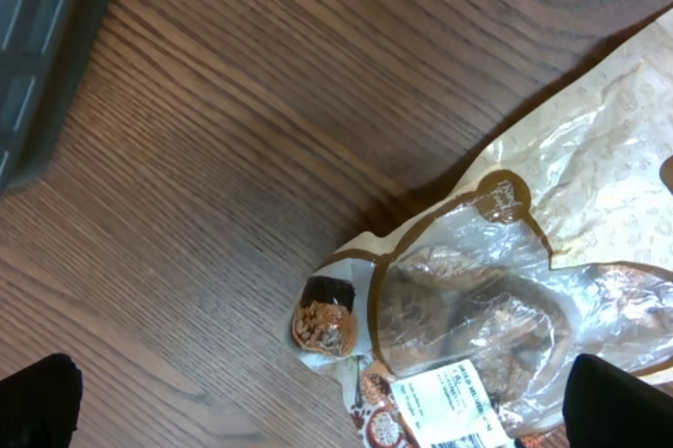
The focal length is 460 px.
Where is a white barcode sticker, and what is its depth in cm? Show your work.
Position in the image: (448, 414)
Endpoints: (413, 433), (486, 397)
Apparent size = √((486 - 413)² + (433 - 397)²) = 81 px
Physical size ≈ 3.8 cm
Depth = focal length × physical size / apparent size = 460 × 3.8 / 81 = 21.6 cm
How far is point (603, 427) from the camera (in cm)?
8.1
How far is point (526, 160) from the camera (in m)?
0.19
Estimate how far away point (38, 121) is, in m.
0.22
